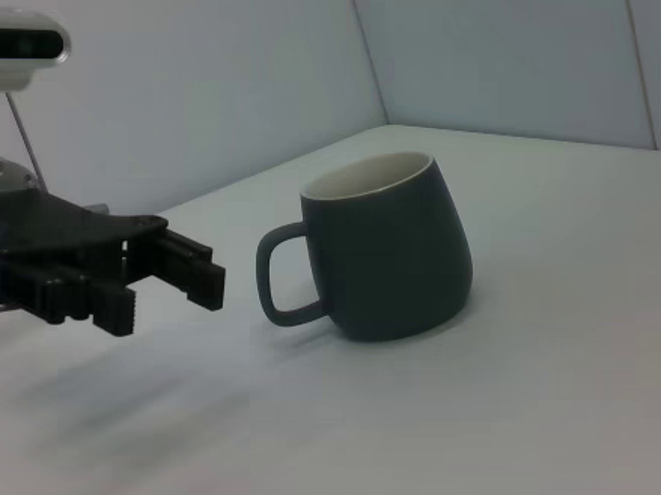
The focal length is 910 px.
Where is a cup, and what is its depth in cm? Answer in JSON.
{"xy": [392, 250], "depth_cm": 49.7}
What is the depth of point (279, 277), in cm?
65.6
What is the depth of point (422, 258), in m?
0.502
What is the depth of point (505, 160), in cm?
79.0
